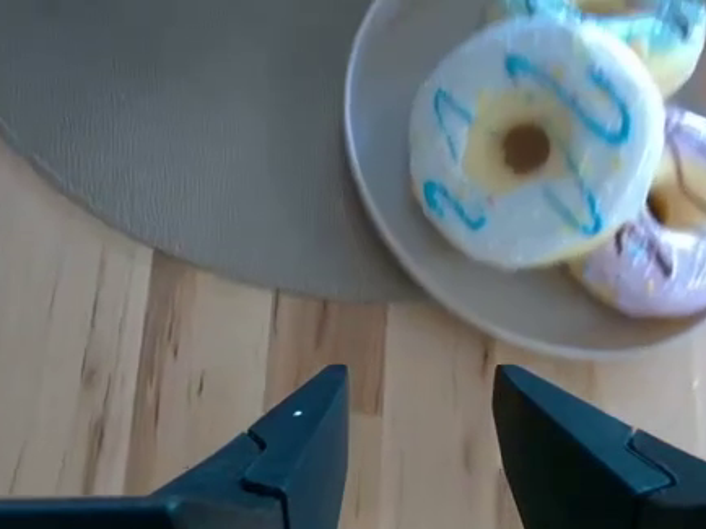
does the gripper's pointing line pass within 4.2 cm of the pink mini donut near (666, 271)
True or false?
False

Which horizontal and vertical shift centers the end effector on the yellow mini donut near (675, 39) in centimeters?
Right by 9.6 cm and up by 7.5 cm

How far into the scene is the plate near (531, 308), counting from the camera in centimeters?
20.2 cm

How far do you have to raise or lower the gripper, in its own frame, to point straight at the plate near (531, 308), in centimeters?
Down by 2.0 cm

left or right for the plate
Right

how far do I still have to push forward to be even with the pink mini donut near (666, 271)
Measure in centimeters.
8.7 cm

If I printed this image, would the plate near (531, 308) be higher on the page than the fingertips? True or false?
True

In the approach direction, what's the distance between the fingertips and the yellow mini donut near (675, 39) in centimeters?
11.2 cm

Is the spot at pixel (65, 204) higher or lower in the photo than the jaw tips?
Higher

